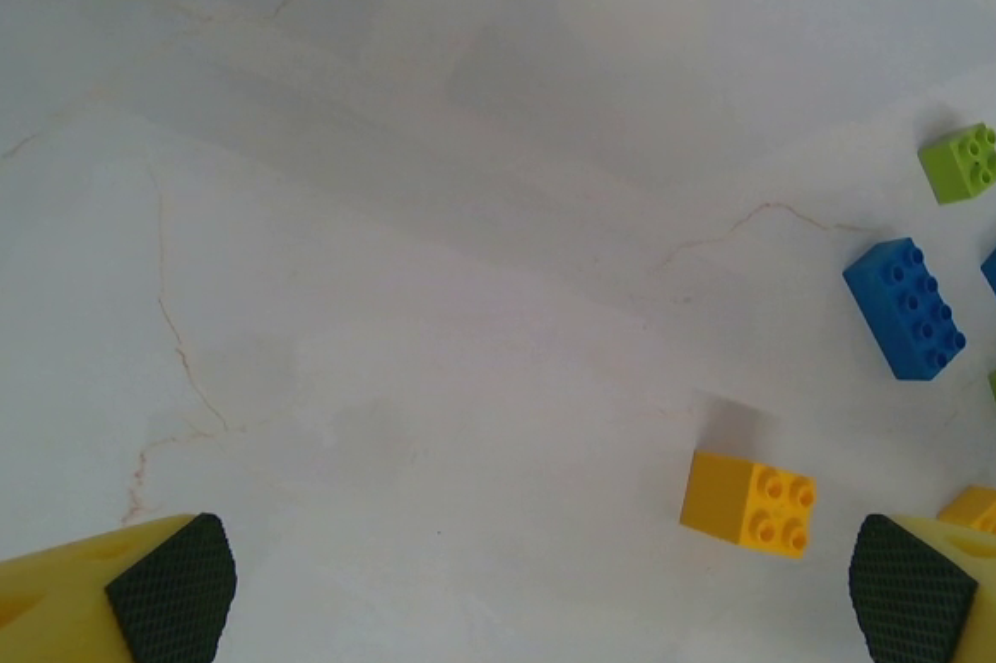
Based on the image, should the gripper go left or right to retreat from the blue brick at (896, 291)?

left

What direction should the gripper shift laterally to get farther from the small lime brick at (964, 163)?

left

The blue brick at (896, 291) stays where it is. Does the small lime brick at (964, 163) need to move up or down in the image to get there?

down

